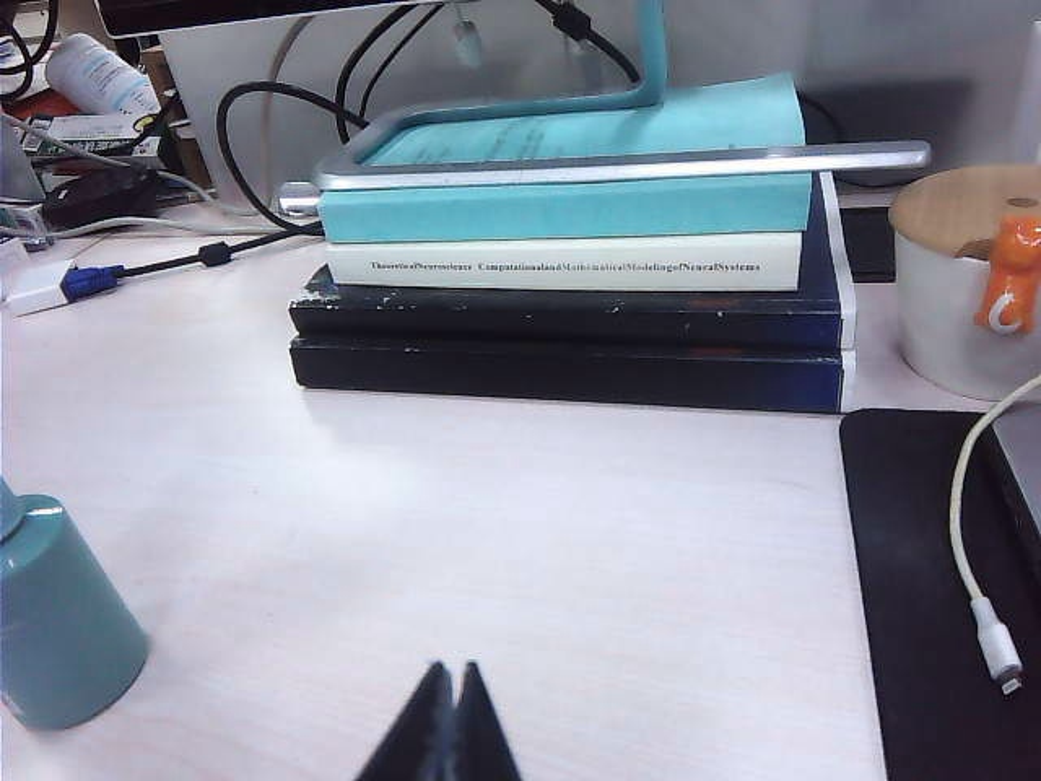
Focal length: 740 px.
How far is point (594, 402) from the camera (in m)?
0.380
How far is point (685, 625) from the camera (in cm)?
26.5
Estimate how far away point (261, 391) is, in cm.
43.0
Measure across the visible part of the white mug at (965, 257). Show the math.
Actual span ≈ 11.2 cm
Edge pixels: (965, 166), (965, 396)
Span in the image = 396 - 166 = 230 px
